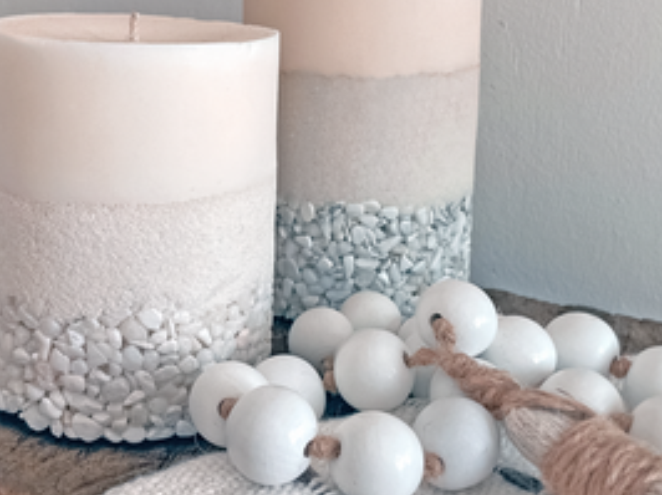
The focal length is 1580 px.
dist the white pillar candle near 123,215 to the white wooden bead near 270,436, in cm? Going straight from the white pillar candle near 123,215 to the white wooden bead near 270,436 covers 6.8 centimetres.
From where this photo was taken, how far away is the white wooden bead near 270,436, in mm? The range from the camera to the white wooden bead near 270,436 is 366 millimetres.
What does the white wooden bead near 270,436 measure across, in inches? To grasp the white wooden bead near 270,436, the gripper must open about 0.9 inches.
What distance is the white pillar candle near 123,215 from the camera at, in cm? The z-distance from the camera to the white pillar candle near 123,215 is 39.6 centimetres.
